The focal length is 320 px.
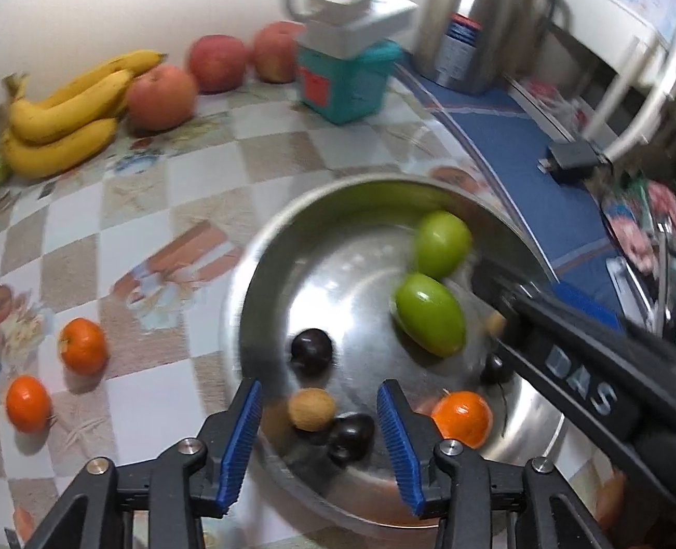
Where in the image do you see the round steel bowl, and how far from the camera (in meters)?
[254,269], 0.176 meters

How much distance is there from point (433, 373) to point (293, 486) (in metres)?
0.113

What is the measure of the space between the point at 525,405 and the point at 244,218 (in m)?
0.246

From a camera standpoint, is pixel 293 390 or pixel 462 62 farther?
pixel 462 62

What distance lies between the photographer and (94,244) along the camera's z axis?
0.202 meters

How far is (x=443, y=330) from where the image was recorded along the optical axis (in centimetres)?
17.6

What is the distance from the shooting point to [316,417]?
0.508 ft

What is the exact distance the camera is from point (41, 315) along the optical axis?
169mm

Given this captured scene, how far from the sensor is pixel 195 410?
164 mm

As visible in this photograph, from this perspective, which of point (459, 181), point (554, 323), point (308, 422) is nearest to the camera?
point (554, 323)

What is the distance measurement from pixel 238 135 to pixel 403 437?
0.282 metres

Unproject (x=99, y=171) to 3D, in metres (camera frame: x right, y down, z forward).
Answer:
(-0.228, -0.107, 0.235)

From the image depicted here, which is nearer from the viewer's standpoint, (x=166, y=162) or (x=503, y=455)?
(x=503, y=455)

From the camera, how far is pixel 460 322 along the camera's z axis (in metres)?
0.180

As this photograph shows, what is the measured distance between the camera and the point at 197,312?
0.628 ft

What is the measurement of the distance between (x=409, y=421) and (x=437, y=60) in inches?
17.66

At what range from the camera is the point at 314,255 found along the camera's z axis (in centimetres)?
21.4

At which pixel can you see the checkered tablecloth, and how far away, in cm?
(145, 207), 22.2 cm

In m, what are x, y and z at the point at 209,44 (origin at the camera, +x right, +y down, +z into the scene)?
(-0.134, -0.260, 0.265)
